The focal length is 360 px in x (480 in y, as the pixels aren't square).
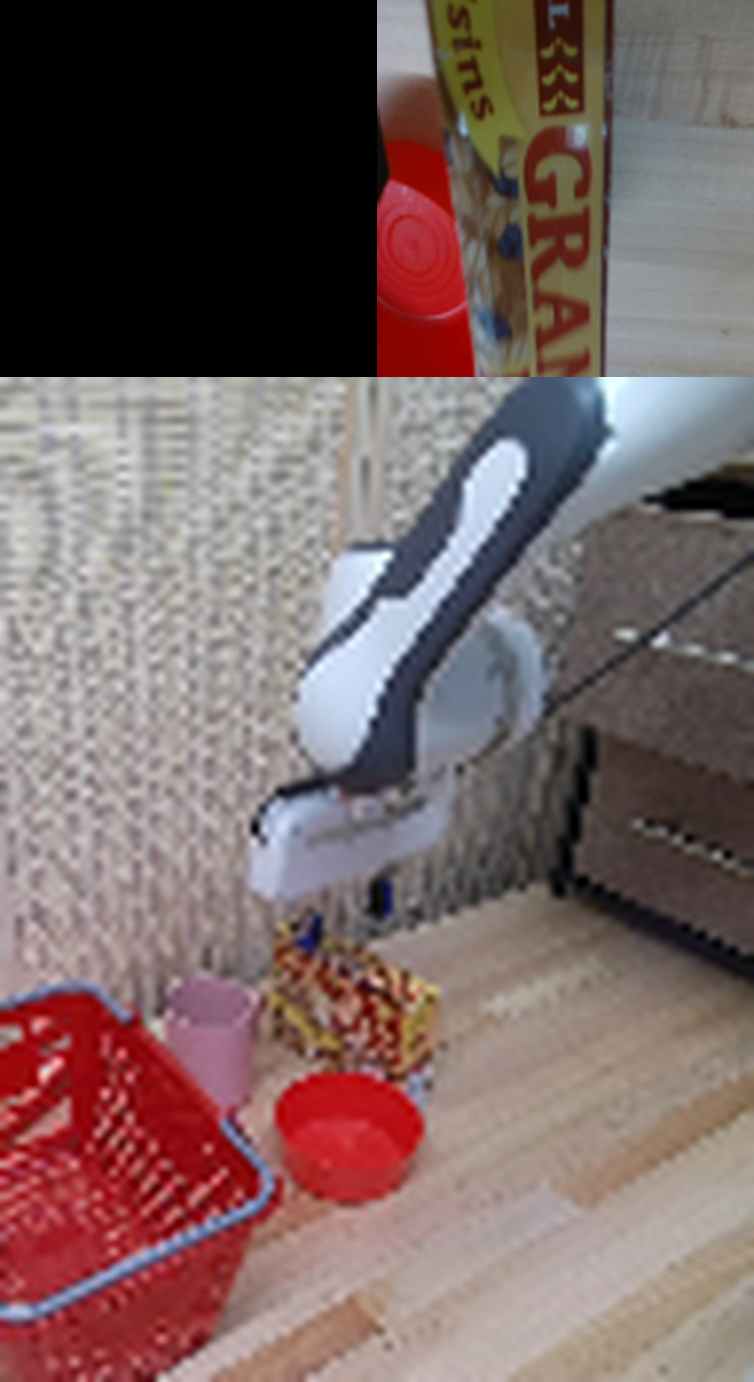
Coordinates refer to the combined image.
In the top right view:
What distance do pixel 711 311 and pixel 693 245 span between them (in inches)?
1.60

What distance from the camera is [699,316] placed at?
234 mm

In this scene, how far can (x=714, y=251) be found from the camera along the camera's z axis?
21.6 cm

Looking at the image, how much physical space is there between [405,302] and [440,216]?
0.057 m

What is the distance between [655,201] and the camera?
20.4cm

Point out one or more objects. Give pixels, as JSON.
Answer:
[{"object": "packet", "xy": [546, 192]}]

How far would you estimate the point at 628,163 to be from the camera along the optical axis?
0.196m

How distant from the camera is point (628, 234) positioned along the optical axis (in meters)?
0.212

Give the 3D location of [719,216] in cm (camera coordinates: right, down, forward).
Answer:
(8.7, 1.2, 20.7)

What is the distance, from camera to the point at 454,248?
0.705 feet

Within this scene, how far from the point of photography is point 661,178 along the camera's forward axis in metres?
0.199

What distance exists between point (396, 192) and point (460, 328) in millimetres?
74

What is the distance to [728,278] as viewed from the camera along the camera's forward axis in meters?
0.223

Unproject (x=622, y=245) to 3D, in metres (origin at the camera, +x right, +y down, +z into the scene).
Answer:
(0.034, 0.026, 0.215)

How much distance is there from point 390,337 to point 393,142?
99mm
